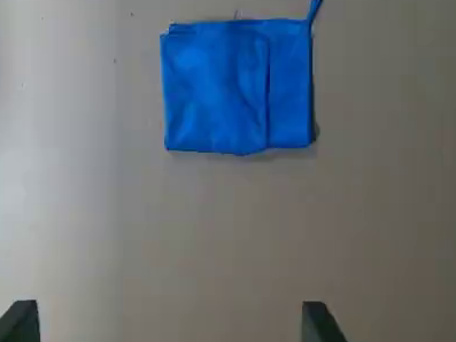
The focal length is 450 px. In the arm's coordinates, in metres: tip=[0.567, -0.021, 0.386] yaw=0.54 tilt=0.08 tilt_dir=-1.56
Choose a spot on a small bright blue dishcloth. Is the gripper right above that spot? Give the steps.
Small bright blue dishcloth: pixel (238, 96)
Going straight down, the gripper lands at: (204, 138)
Gap right in the picture ≈ 0.038 m
Gap up in the picture ≈ 0.048 m
Picture right, in the arm's axes = (cos(yaw), sin(yaw)) = (cos(0.54), sin(0.54)) = (0.858, 0.514)
Picture up, in the arm's axes = (-sin(yaw), cos(yaw)) = (-0.514, 0.858)
Move = gap right × picture right + gap up × picture up = 0.038 × (0.858, 0.514) + 0.048 × (-0.514, 0.858) = (0.008, 0.061) m
New position = tip + move = (0.567, -0.021) + (0.008, 0.061) = (0.575, 0.040) m
Length of the move = √(0.008² + 0.061²) = 0.062 m
Lined up (within 0.02 m)? 0.062 ≥ 0.02, so no
